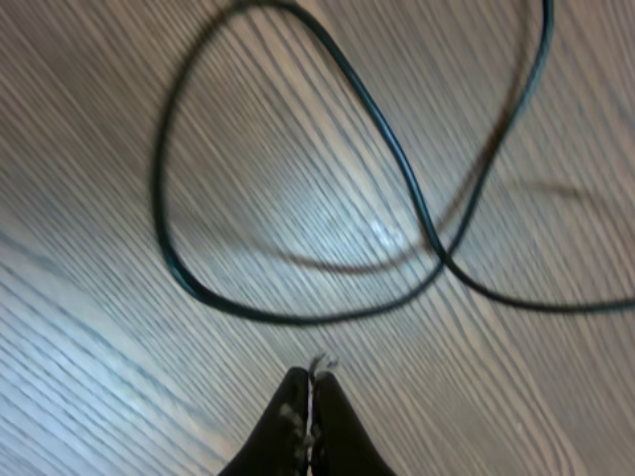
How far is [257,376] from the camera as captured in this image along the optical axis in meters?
0.231

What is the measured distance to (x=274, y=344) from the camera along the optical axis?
0.228 meters

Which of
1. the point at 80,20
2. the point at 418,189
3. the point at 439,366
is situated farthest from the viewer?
the point at 439,366

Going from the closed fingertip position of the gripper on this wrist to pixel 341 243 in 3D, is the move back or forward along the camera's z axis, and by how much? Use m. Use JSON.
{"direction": "forward", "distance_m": 0.126}

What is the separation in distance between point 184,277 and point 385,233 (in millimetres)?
104

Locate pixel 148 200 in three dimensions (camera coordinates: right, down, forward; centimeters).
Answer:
(-7.8, -1.7, 19.8)

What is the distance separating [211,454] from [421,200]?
0.181m

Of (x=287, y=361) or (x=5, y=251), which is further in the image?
(x=287, y=361)

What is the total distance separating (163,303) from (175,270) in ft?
0.060

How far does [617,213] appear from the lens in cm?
24.8

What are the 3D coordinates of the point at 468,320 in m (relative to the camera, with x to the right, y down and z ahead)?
(0.087, 0.048, 0.247)

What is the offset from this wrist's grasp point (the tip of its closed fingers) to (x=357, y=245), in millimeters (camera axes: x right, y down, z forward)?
(22, -30, 128)

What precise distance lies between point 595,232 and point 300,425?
24.4 centimetres

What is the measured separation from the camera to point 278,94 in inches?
7.76

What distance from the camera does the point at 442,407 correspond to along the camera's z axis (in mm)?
259

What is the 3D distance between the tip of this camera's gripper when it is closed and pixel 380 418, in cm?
17.8

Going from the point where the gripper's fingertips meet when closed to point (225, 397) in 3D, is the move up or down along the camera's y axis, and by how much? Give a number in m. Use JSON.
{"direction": "down", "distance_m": 0.052}

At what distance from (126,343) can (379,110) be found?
0.169m

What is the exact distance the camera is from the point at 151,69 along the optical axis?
0.185 meters

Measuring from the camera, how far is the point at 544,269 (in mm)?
248

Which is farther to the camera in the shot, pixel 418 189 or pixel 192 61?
pixel 418 189

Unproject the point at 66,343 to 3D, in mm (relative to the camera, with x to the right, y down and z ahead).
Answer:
(-123, 52, 208)

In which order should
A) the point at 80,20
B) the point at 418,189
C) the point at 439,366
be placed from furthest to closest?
the point at 439,366 > the point at 418,189 > the point at 80,20

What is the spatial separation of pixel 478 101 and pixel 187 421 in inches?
8.91

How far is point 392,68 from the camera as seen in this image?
8.02 inches

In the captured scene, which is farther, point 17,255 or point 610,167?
point 610,167

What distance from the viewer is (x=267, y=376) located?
0.233 m
